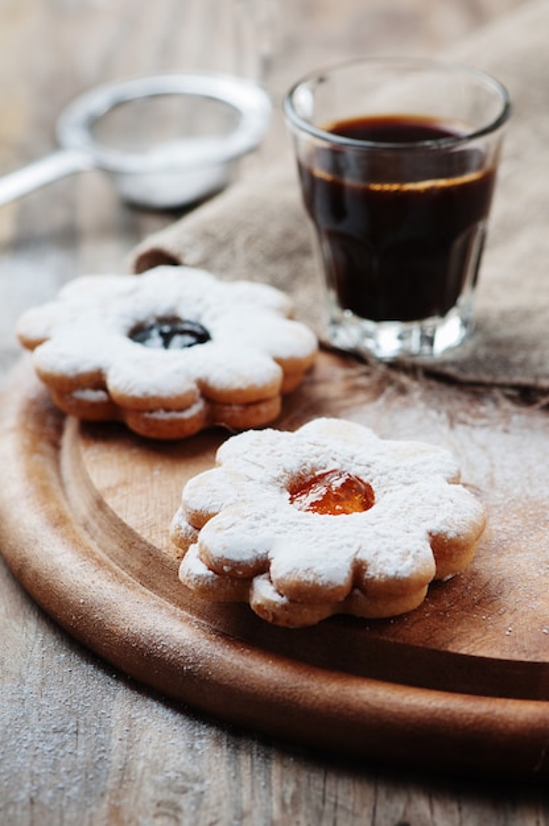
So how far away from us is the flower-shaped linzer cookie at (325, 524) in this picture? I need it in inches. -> 14.3 inches
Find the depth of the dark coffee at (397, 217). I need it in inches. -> 17.4 inches
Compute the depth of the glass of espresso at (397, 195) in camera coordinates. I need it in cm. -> 43.7 centimeters
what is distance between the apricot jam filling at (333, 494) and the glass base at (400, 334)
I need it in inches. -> 3.8 inches
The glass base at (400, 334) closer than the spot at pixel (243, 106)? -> yes
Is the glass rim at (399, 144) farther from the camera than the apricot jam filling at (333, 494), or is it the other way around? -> the glass rim
